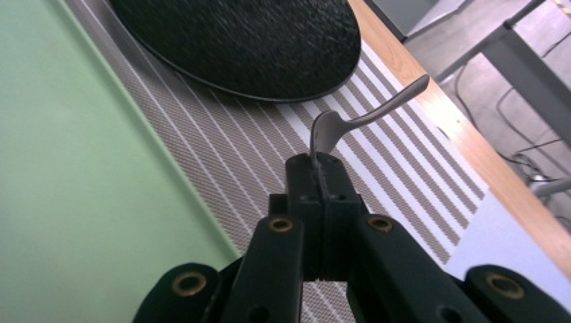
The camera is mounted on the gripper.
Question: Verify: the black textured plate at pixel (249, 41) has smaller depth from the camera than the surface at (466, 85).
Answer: Yep

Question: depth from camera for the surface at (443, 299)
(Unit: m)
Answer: Approx. 0.050 meters

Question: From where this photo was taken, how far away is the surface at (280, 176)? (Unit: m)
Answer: Approx. 0.200 meters

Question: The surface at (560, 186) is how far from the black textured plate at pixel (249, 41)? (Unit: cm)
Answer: Approx. 156.9 centimeters

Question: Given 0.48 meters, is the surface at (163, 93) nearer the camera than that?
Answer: Yep

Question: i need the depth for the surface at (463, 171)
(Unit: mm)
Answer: Approx. 278 millimeters

